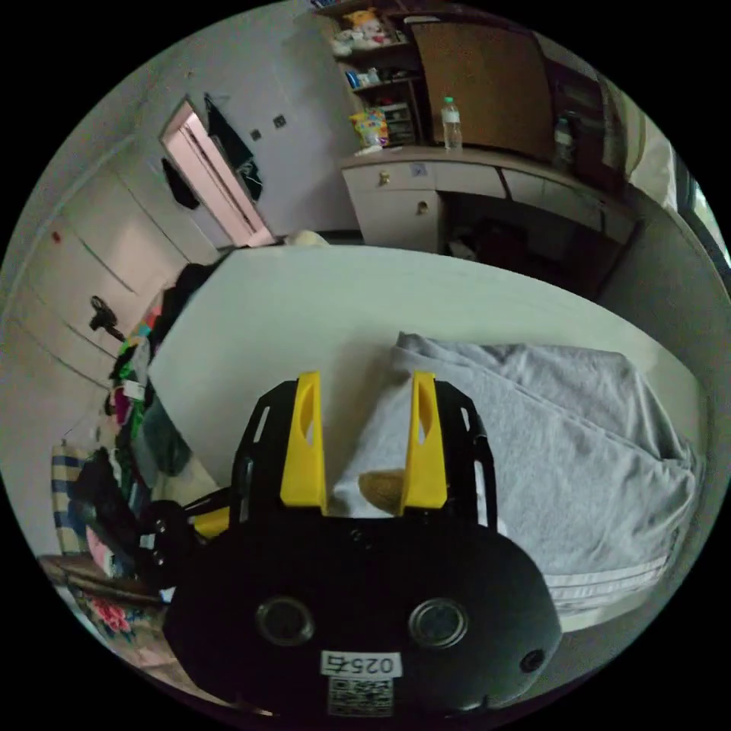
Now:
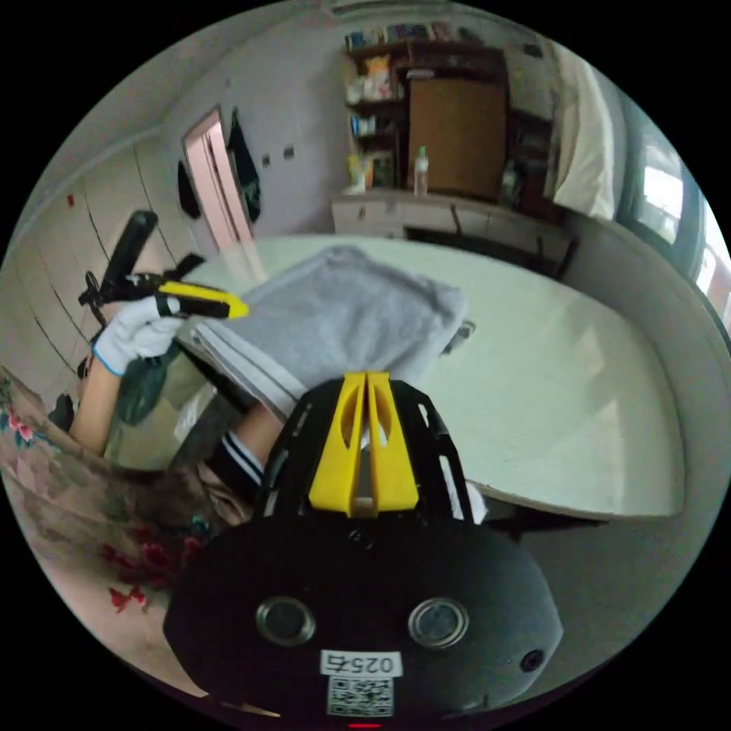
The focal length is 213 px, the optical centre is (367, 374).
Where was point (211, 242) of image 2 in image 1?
[218, 228]
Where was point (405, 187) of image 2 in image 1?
[432, 143]
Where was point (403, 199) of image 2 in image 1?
[433, 160]
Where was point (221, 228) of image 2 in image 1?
[225, 211]
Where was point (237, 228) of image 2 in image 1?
[242, 208]
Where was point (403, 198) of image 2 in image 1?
[433, 158]
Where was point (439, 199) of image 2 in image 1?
[479, 158]
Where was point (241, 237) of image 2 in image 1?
[248, 216]
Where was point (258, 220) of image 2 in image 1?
[261, 196]
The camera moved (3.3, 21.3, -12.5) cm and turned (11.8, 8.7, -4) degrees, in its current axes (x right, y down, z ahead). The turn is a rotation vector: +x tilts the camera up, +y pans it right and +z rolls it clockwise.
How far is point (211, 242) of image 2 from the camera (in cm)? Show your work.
Same point in image 1: (218, 228)
Lens distortion: too large to triangulate
Depth by eye ~ 225.4 cm
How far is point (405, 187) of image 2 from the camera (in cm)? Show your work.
Same point in image 1: (432, 143)
Lens distortion: too large to triangulate
Depth by eye ~ 101.5 cm
